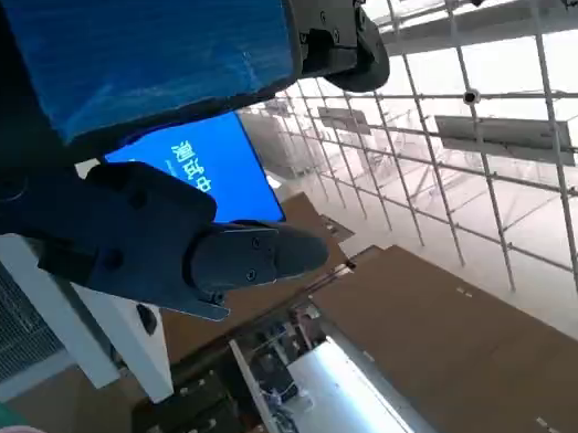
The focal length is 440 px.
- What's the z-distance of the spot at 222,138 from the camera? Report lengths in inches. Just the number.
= 43.2
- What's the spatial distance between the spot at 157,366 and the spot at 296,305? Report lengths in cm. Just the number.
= 232.2
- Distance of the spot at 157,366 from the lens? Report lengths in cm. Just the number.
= 100.0
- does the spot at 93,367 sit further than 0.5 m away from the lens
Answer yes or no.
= Yes
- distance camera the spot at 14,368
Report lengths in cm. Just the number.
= 115.4
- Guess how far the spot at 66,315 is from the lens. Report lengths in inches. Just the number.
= 35.7
